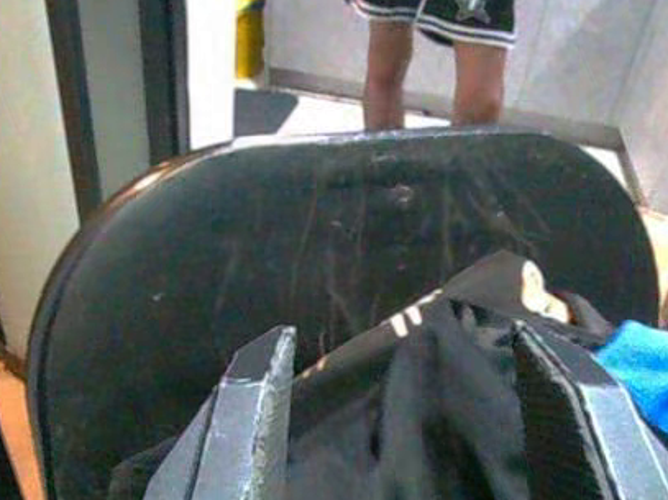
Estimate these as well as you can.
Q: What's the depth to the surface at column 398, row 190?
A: 41.6 centimeters
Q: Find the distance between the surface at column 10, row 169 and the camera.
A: 88.1 centimeters
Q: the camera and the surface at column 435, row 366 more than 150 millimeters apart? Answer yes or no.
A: yes
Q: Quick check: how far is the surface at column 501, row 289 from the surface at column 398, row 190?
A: 11.8 centimeters
